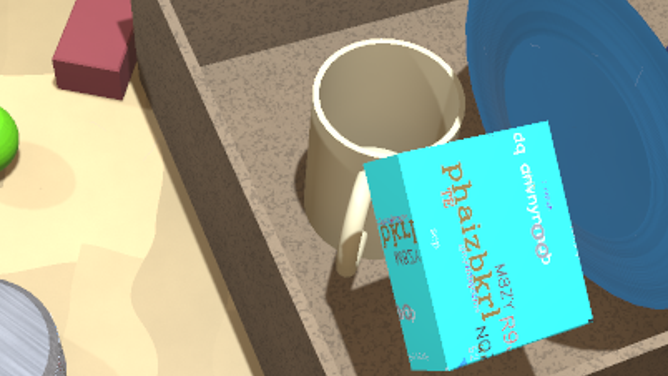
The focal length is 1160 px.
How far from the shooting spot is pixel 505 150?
480 mm

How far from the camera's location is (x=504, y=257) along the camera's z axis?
473 millimetres

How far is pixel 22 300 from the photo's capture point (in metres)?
0.551

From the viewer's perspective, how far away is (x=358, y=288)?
60.4 centimetres

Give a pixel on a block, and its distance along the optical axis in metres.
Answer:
[98, 30], 0.660 metres

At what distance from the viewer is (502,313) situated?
1.541 feet

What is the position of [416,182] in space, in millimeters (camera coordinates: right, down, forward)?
(33, -2, 458)

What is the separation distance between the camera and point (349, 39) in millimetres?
702

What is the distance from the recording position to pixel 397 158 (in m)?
0.457

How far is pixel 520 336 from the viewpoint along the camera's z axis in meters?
0.473
